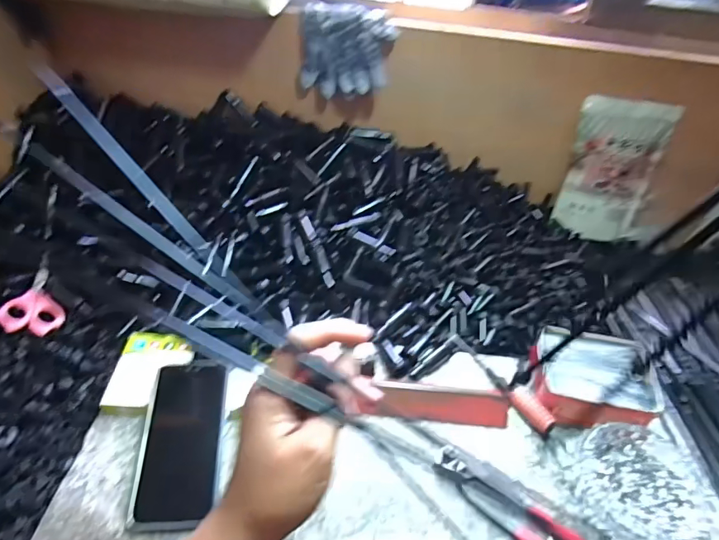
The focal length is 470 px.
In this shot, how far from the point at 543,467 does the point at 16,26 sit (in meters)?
0.888

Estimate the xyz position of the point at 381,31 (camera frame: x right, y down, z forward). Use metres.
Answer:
(0.030, -0.330, 0.670)

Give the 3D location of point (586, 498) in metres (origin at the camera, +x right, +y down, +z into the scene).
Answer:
(0.221, 0.223, 0.457)

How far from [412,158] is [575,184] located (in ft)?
0.901

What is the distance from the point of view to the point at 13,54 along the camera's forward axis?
2.208 ft

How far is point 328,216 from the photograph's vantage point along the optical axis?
656mm

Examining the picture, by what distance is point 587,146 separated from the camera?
74.2 cm

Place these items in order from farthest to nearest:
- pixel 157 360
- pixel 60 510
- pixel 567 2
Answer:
pixel 567 2 → pixel 157 360 → pixel 60 510

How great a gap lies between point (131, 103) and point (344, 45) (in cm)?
33.8

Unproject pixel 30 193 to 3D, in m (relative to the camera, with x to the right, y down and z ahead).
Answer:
(-0.430, -0.100, 0.624)

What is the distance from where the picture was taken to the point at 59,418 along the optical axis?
490 millimetres

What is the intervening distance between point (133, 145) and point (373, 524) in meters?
0.638

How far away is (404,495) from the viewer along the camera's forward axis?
0.446 meters

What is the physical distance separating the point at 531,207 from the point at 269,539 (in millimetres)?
709

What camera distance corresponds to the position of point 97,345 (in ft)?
1.849

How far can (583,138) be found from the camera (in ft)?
2.425

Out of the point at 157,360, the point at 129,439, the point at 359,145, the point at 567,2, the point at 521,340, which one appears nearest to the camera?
the point at 129,439

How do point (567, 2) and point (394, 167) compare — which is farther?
point (567, 2)

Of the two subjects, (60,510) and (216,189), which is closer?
(60,510)

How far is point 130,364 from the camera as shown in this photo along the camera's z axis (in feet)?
1.697

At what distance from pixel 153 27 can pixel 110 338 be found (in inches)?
21.33

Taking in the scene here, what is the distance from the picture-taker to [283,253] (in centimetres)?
61.3

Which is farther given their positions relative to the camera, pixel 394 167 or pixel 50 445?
pixel 394 167
